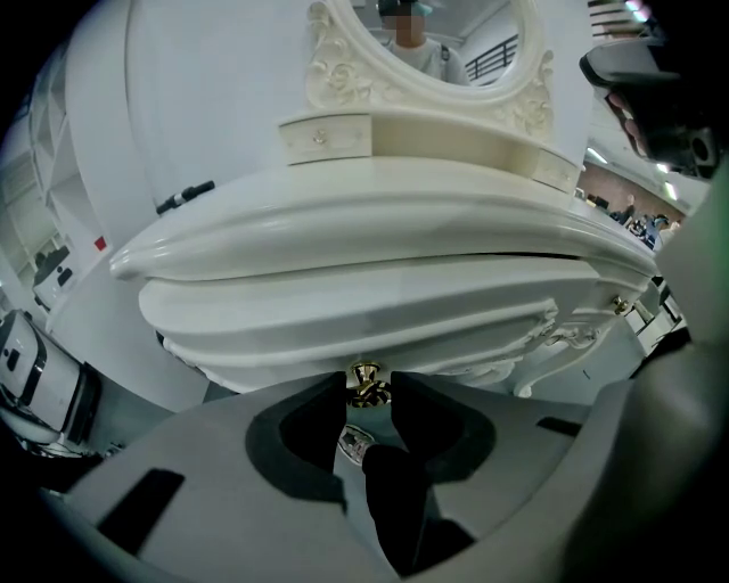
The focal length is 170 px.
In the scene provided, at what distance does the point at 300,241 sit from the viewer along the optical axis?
7.5cm

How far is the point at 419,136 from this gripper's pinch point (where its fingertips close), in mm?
439

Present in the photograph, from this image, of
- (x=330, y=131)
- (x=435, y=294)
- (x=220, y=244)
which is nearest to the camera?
(x=220, y=244)

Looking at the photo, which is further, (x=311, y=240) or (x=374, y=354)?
(x=374, y=354)

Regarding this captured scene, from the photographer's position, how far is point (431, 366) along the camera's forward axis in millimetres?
105

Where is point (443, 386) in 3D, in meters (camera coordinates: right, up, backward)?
(0.036, -0.046, -0.070)

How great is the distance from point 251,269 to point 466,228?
11.6 centimetres

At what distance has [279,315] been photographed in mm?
81

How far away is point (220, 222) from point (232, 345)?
0.229 feet

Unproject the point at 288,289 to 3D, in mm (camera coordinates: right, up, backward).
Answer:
(-40, -1, -85)

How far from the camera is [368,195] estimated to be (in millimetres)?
63

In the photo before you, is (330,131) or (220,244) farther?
(330,131)

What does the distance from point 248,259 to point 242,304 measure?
0.084 feet

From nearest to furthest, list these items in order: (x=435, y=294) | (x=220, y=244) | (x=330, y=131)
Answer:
(x=220, y=244)
(x=435, y=294)
(x=330, y=131)

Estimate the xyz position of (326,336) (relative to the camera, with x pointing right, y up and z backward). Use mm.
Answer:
(-21, -25, -88)

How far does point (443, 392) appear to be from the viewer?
64mm

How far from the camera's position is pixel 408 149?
1.080 ft

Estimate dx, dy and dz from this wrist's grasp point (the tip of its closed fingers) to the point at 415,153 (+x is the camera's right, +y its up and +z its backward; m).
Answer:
(0.106, 0.372, -0.225)

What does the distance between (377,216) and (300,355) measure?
0.274 ft

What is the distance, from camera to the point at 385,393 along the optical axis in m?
0.094

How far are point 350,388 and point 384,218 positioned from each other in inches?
3.69

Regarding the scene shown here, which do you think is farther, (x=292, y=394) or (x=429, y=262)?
(x=429, y=262)

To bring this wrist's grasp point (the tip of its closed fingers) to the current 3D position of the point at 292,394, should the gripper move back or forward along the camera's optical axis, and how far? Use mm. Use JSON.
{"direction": "back", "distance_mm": 46}

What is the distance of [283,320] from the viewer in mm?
81

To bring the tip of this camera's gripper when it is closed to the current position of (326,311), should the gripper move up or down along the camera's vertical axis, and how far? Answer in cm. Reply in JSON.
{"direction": "up", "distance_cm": 4.2}

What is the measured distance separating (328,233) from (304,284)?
0.032 m

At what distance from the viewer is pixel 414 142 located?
311 millimetres
